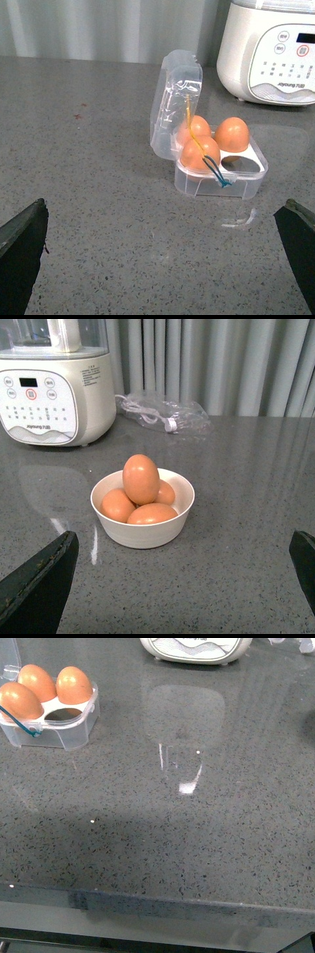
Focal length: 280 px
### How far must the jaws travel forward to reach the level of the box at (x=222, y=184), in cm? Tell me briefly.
15.5 cm in the pointing direction.

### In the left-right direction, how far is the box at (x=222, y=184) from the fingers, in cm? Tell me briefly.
7.9 cm to the right to line up with the box at (x=222, y=184).

